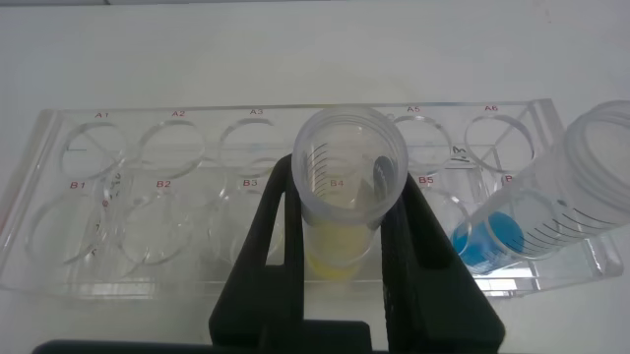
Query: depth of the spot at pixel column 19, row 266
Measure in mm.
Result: 193 millimeters
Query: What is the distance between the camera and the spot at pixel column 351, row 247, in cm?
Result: 11.4 centimeters
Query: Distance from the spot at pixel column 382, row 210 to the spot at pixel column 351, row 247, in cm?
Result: 2.5 centimeters
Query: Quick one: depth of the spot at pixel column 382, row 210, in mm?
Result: 95 millimeters
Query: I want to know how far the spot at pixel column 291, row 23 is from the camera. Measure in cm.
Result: 28.7 centimeters
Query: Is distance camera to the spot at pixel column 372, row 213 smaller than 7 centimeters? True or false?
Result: false
